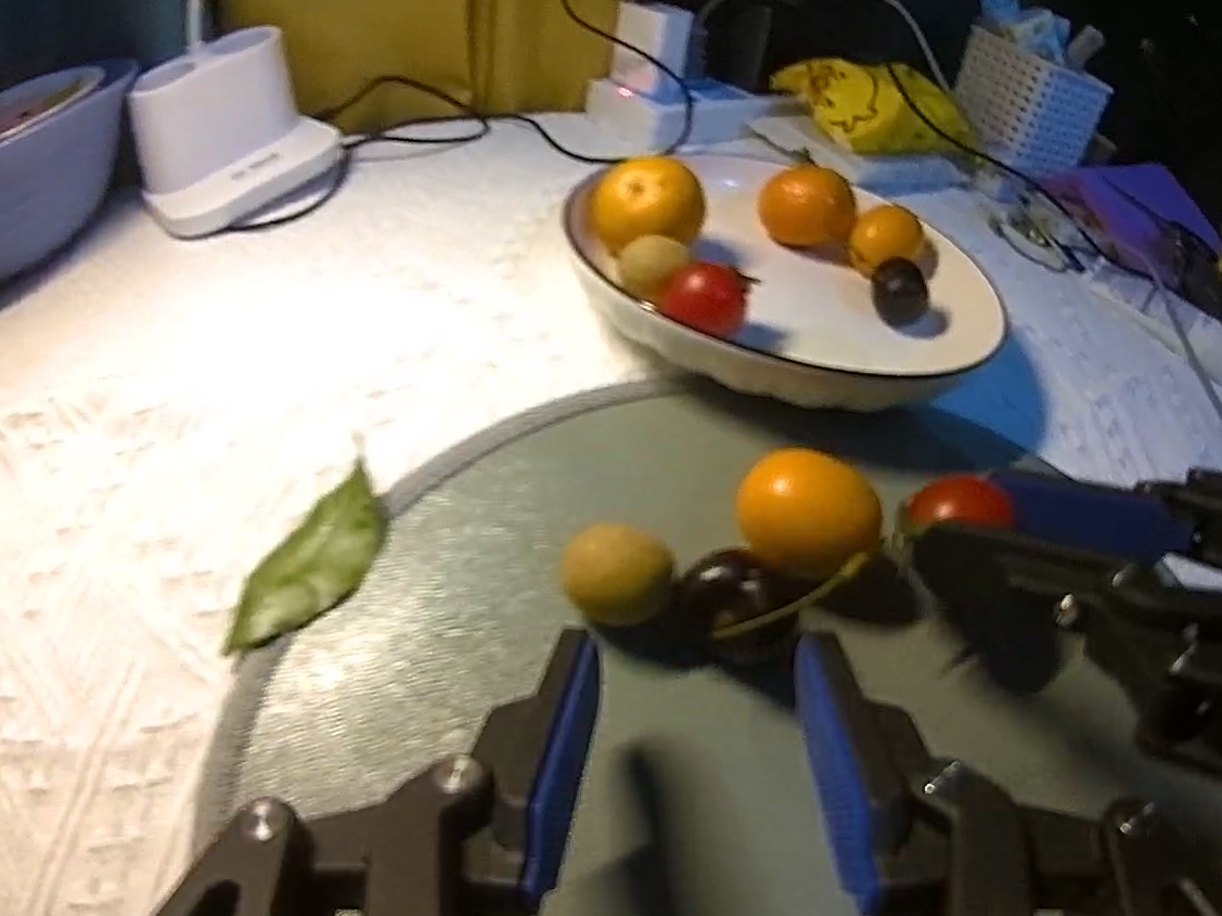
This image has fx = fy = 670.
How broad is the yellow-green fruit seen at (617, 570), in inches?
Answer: Best guess: 1.0in.
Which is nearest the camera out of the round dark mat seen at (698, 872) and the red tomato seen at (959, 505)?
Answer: The round dark mat is closest.
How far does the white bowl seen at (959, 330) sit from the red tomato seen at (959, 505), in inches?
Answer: It comes to 5.2in.
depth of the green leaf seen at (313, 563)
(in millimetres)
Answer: Close to 146mm.
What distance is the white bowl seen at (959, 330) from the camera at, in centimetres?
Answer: Somewhere near 25.2cm.
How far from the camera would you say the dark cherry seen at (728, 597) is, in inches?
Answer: 5.6in from the camera.
